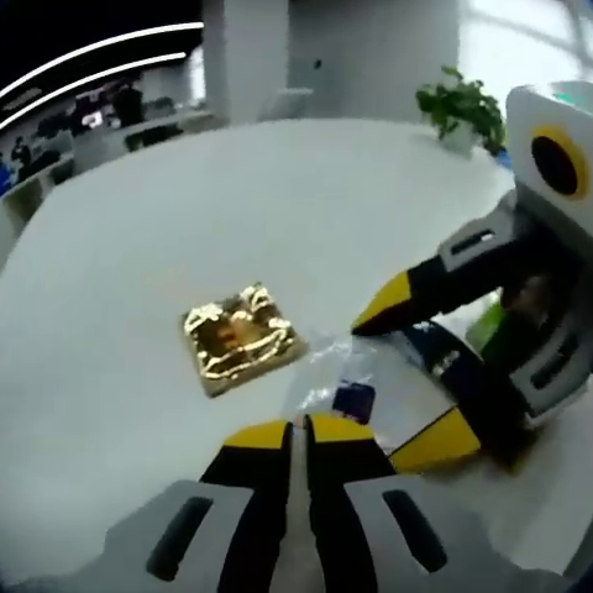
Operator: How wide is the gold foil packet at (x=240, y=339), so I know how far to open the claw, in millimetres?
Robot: roughly 62 mm
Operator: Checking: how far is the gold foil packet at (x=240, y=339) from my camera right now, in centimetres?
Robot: roughly 16.0 cm
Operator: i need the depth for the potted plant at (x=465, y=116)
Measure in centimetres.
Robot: roughly 58.1 cm
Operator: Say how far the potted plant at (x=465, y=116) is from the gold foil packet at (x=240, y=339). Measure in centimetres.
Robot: roughly 98.4 cm
